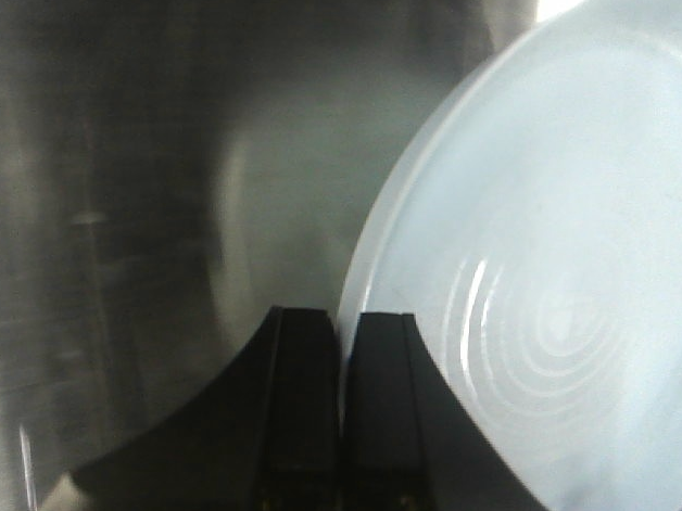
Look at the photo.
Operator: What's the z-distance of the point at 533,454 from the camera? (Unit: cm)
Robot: 16.1 cm
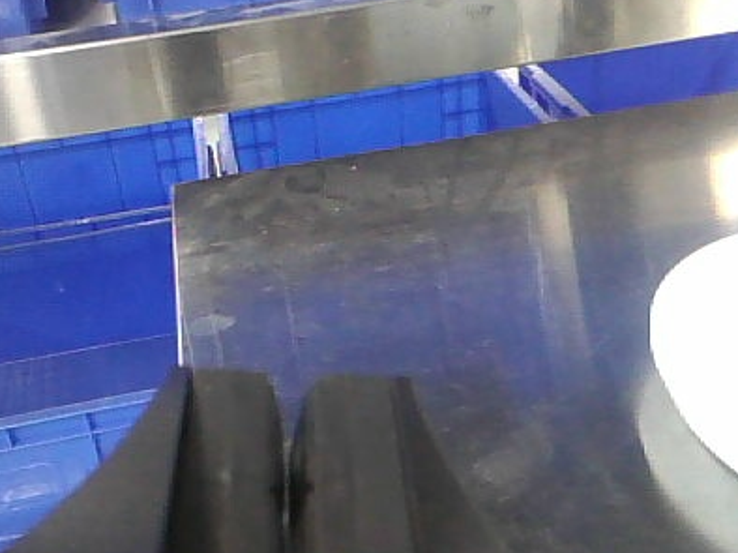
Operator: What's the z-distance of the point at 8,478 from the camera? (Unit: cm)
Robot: 84.4 cm
